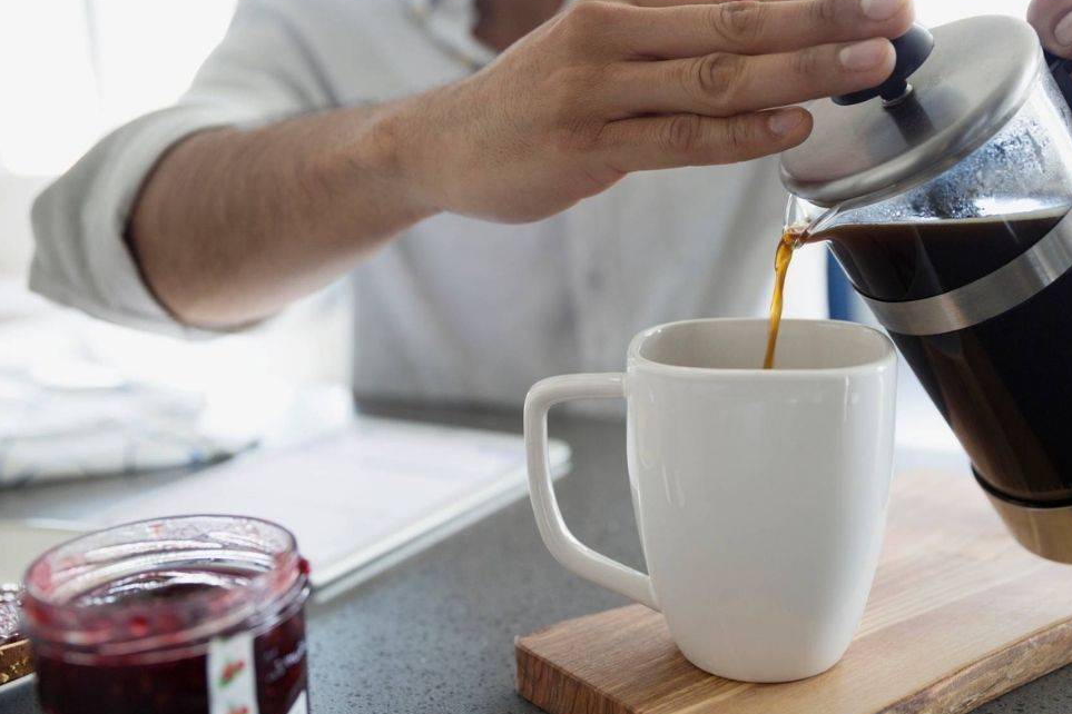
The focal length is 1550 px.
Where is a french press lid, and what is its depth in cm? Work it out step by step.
Pixel: (915, 111)
Opposite edges: (790, 191), (1035, 37)
Apparent span = sqrt((1035 - 790)^2 + (191 - 37)^2) = 289 px
Real span ≈ 9.0 cm
Distance = focal length * real span / apparent span = 1550 * 9.0 / 289 = 48.3 cm
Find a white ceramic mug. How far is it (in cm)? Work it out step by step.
Pixel: (744, 487)
Opposite edges: (719, 321), (770, 680)
Apparent span = sqrt((770 - 719)^2 + (680 - 321)^2) = 363 px
Real span ≈ 11.5 cm
Distance = focal length * real span / apparent span = 1550 * 11.5 / 363 = 49.1 cm
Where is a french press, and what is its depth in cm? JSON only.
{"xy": [1025, 288], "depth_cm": 49.4}
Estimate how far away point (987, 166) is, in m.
0.476
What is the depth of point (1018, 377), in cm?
50.7
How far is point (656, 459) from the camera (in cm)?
50.1
